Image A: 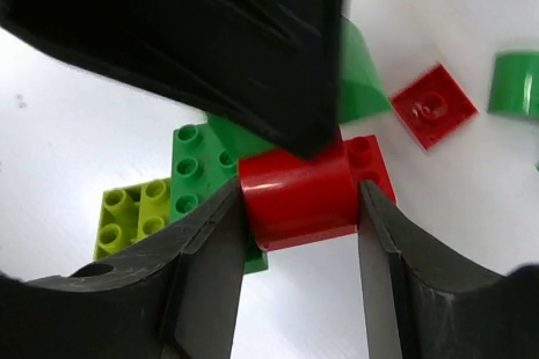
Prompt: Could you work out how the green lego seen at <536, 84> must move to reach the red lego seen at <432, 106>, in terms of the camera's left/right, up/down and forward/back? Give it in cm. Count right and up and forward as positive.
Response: (-4.9, -1.0, 0.6)

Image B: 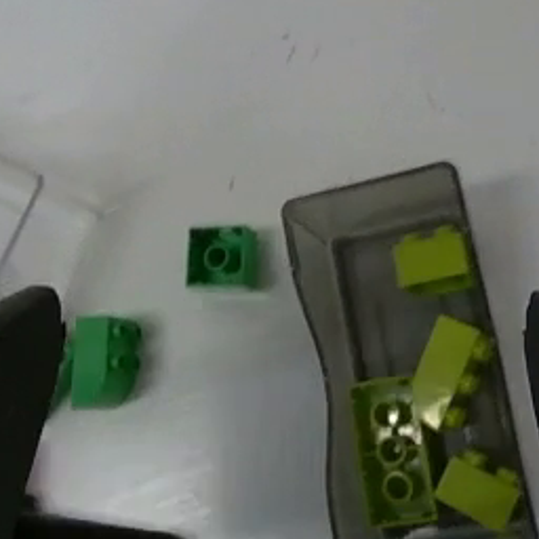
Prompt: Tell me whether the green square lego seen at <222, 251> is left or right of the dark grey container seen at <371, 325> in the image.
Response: left

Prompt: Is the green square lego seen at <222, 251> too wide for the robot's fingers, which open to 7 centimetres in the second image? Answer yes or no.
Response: No.

